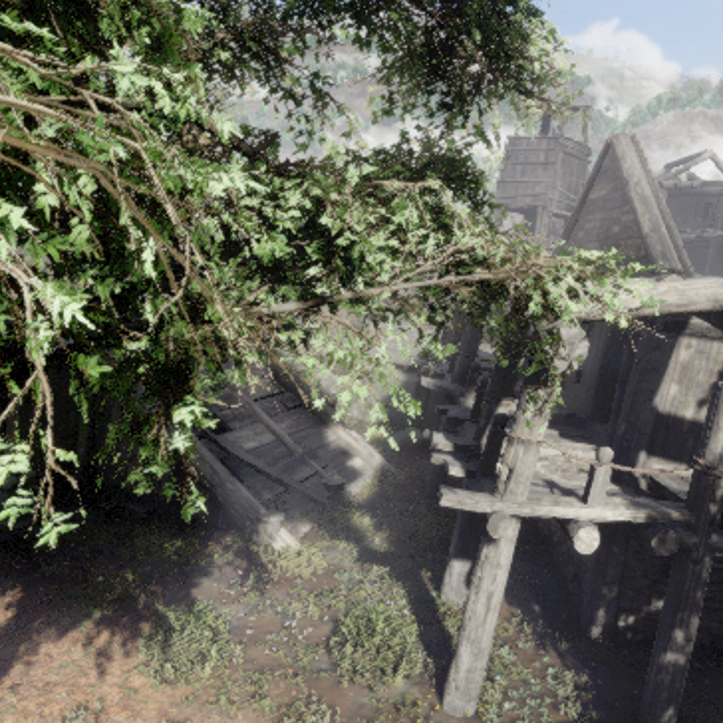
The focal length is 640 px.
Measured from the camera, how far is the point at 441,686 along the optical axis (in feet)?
29.3

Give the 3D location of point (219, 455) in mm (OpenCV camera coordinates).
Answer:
(-2874, 1875, 13528)

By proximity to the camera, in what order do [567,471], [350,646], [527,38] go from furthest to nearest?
[567,471]
[350,646]
[527,38]

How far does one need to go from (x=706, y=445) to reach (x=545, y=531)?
20.9 ft

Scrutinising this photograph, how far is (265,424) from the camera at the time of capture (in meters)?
15.5

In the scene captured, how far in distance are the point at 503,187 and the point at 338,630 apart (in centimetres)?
3001

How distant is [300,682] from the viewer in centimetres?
876

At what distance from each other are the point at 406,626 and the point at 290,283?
6.83 meters

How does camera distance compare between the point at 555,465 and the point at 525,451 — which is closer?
the point at 525,451

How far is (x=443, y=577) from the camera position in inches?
431

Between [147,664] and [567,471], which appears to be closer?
[147,664]

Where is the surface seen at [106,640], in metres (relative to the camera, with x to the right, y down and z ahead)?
(-3.49, 3.80, 9.43)

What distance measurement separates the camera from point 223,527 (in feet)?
43.0

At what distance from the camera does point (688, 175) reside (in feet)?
109

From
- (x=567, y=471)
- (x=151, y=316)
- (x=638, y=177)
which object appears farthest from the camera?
(x=638, y=177)

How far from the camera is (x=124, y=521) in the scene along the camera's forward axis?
1312 centimetres

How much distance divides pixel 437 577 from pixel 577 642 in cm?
259

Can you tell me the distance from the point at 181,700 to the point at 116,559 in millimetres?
3867

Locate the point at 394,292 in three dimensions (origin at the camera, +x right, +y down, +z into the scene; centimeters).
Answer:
(30, -61, 549)

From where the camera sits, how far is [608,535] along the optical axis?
992 centimetres

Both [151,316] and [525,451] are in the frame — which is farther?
[525,451]

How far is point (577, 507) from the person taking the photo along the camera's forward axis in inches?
309

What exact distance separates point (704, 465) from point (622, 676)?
3.68 metres
